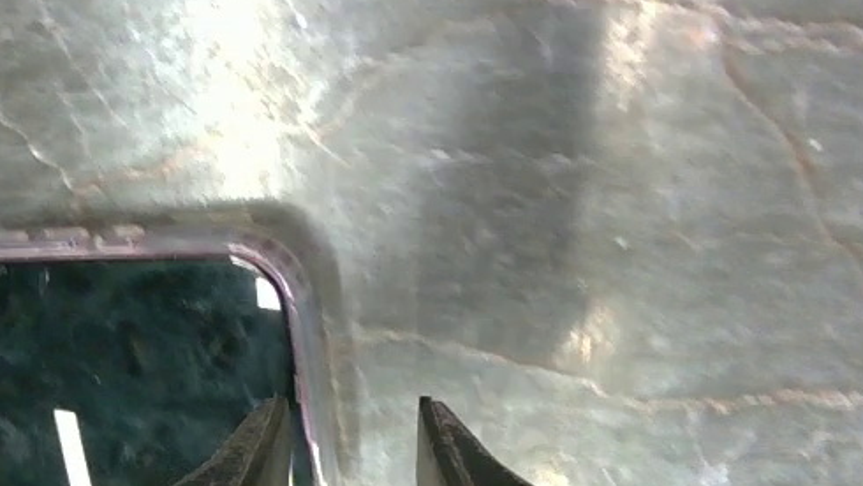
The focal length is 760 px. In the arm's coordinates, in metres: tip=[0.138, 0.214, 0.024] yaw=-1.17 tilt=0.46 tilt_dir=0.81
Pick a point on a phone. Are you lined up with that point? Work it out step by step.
Phone: pixel (41, 367)
Going straight down, the gripper lands at: (368, 375)
Error right in the image: about -0.071 m
Error up in the image: about 0.001 m
Image right, in the arm's axes = (cos(yaw), sin(yaw)) = (cos(-1.17), sin(-1.17)) = (0.390, -0.921)
Image up, in the arm's axes = (-sin(yaw), cos(yaw)) = (0.921, 0.390)
Move = error right * image right + error up * image up = -0.071 * (0.390, -0.921) + 0.001 * (0.921, 0.390) = (-0.027, 0.066) m
New position = tip + move = (0.138, 0.214) + (-0.027, 0.066) = (0.111, 0.280) m
Distance to move = sqrt((-0.027)^2 + 0.066^2) = 0.071 m
Lined up (within 0.02 m)? 0.071 >= 0.02, so no
